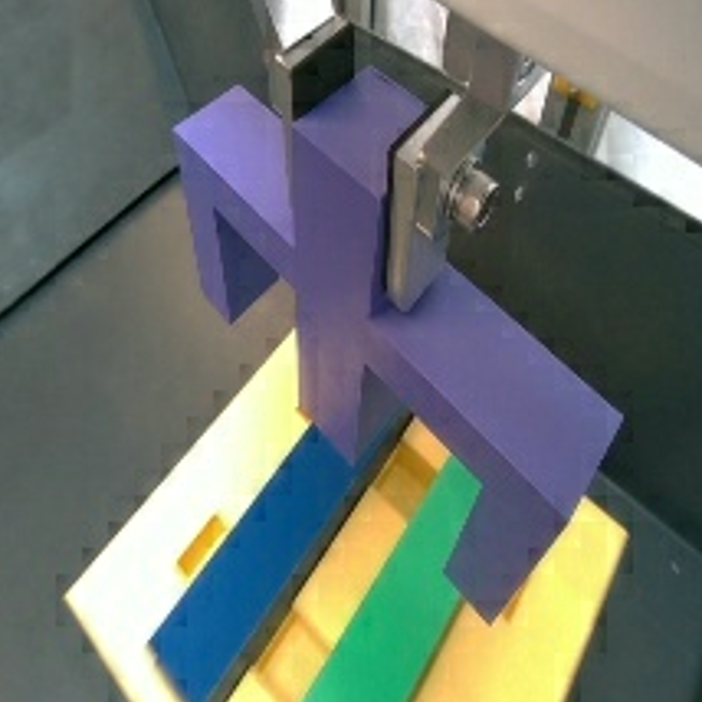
<question>Let me know the depth of pixel (437,562). (Unit: mm)</question>
<answer>Its depth is about 271 millimeters.</answer>
<question>At what distance from the camera does pixel (136,175) appear? (Unit: mm)</question>
<answer>Depth: 495 millimeters.</answer>
<question>How far is pixel (467,542) away from pixel (136,175)? (Unit: mm)</question>
<answer>Around 448 millimeters, point to point.</answer>
